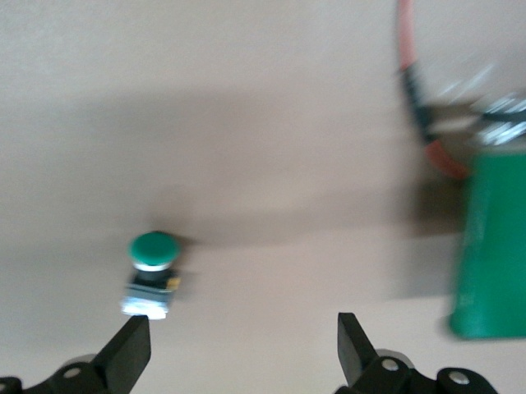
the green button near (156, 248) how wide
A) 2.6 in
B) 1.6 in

B

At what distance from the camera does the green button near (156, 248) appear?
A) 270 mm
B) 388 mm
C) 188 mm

A

